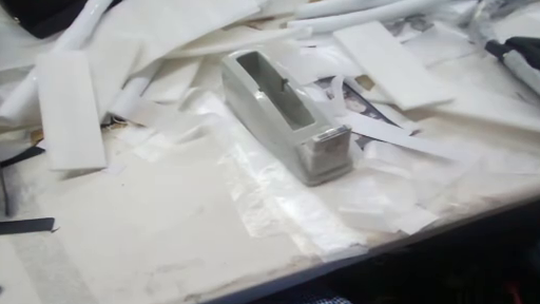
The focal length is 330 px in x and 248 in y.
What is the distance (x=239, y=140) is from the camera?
0.43m

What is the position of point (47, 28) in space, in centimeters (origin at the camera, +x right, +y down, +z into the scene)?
(-35.9, -26.1, 53.4)

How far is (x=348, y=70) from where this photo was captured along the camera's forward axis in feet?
1.60

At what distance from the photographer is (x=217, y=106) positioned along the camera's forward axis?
479mm

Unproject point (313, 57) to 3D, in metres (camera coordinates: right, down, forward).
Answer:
(0.058, -0.171, 0.495)

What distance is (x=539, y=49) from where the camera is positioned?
0.44 metres

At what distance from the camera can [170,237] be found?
14.04 inches

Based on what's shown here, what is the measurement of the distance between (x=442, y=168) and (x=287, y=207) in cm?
19.0

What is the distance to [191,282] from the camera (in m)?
0.32

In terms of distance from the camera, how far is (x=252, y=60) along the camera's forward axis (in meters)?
0.42

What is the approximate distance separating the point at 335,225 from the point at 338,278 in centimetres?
68.8

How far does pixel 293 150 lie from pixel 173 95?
21.8 cm

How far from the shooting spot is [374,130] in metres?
0.43

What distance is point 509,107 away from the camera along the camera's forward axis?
0.45 meters

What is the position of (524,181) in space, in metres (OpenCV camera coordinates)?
(0.277, 0.045, 0.382)
